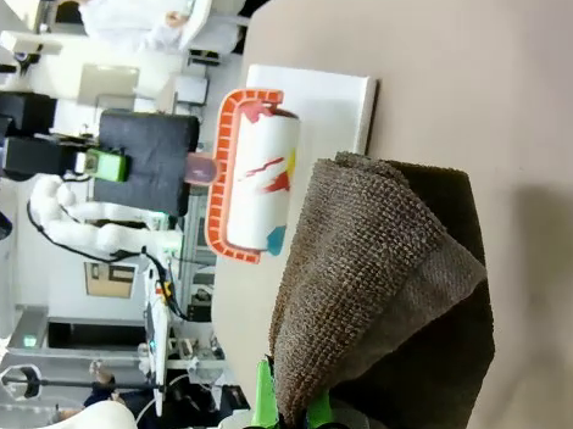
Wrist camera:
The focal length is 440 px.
Which is closer to where the photo was taken from, point <350, 375> or the roller @ <251, 184>?
point <350, 375>
Which is closer to where the photo was taken from, the cloth @ <387, 269> or point <155, 372>?
the cloth @ <387, 269>
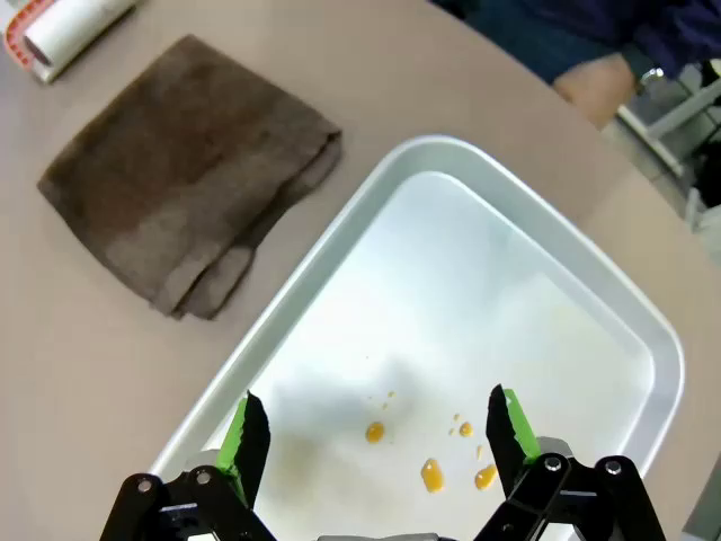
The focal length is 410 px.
Which is closer to where the photo was taken from, the tray @ <484, 259> or point <172, 525>?
point <172, 525>
Which is closer to where the photo was taken from, point <358, 406> or point <505, 77>?
point <358, 406>
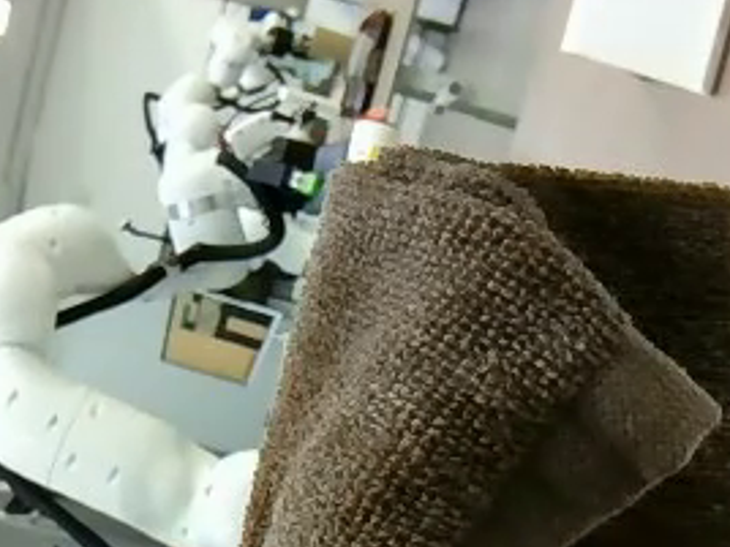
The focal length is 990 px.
Which is closer to where the photo was taken from, point <181, 20> or the cloth @ <527, 439>?
the cloth @ <527, 439>
Which is closer to where the photo was taken from, point <423, 493> or point <1, 115>?
point <423, 493>
